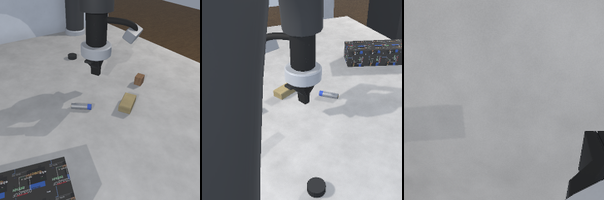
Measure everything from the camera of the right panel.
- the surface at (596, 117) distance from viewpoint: 16 centimeters
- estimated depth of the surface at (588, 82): 15 centimeters
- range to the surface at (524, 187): 19 centimeters
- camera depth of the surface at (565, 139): 17 centimeters
